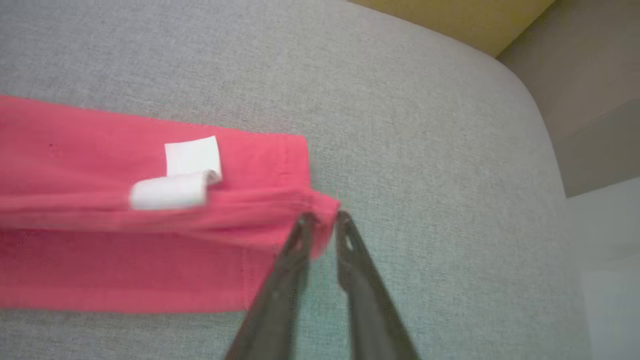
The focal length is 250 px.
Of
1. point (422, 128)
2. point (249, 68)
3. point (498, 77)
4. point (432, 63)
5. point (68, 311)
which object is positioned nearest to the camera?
point (68, 311)

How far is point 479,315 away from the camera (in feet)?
0.58

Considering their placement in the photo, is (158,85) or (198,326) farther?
(158,85)

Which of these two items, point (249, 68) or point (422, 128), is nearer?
point (249, 68)

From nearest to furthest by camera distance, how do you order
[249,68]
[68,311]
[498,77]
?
1. [68,311]
2. [249,68]
3. [498,77]

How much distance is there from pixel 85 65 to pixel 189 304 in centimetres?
17.4

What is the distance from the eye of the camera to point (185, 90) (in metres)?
0.17

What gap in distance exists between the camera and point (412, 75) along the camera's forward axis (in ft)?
0.79

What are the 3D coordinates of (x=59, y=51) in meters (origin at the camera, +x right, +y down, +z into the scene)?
(-0.180, -0.102, 0.158)

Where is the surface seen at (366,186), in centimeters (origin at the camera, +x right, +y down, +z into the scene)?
(3.4, -1.0, 18.3)

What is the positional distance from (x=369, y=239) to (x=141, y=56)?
0.21 meters

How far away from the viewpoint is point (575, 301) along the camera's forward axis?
206 mm

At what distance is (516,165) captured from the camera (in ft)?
0.79

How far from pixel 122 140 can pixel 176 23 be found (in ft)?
0.38

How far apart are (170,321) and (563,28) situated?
0.57 m

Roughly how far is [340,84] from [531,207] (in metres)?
0.21

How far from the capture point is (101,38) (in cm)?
16.8

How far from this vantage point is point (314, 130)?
7.33 inches

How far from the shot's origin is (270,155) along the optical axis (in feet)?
0.51

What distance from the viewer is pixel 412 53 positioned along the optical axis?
25.7 cm

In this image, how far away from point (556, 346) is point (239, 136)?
29.0 cm

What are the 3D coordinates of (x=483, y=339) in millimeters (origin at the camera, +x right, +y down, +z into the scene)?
(116, 100, 172)

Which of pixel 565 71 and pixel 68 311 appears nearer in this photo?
pixel 68 311
